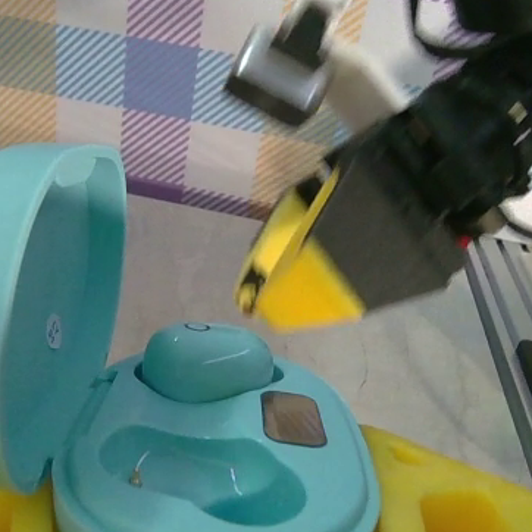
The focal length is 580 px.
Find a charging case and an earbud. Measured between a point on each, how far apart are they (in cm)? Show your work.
Charging case: at (52, 418), depth ≈ 7.3 cm
Earbud: at (196, 362), depth ≈ 8.3 cm
Gap in the image plane ≈ 1.9 cm
Depth gap = 8.3 - 7.3 = 1.0 cm
Total distance = √(gap in the image plane² + depth gap²) = √(1.9² + 1.0²) = 2.1 cm
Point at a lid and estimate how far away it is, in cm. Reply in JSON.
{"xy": [52, 322], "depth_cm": 8.0}
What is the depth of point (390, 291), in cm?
21.0
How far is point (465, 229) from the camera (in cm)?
22.3
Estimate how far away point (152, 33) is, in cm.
66.9
